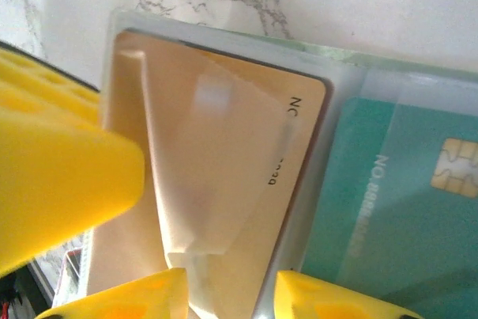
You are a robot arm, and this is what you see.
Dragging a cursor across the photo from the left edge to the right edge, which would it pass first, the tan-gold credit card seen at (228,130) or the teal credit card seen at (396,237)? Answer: the tan-gold credit card
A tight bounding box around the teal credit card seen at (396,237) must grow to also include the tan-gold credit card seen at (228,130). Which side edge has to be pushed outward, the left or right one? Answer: left
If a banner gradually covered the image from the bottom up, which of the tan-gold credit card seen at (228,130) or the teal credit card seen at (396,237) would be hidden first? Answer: the teal credit card
